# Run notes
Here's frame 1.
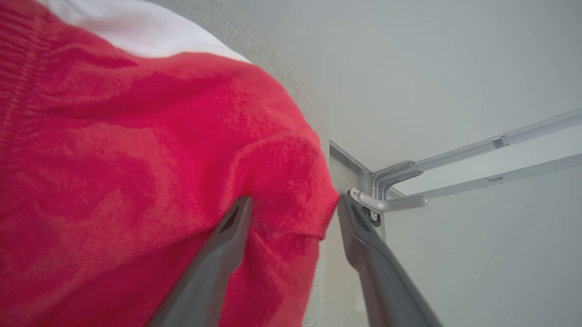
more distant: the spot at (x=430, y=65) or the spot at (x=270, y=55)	the spot at (x=430, y=65)
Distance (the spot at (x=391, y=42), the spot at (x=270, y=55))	34 cm
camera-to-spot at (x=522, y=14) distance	36 cm
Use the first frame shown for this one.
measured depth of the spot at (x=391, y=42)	43 cm
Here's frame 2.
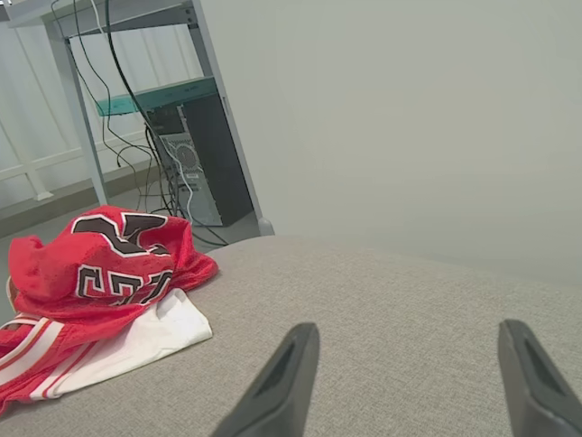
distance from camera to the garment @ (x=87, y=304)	44 cm
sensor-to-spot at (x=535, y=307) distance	33 cm
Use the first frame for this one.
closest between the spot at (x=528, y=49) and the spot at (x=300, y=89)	the spot at (x=300, y=89)
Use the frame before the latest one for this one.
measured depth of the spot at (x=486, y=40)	40 cm
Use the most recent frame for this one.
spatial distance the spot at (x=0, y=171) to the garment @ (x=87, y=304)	266 cm
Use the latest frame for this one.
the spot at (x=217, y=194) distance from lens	194 cm
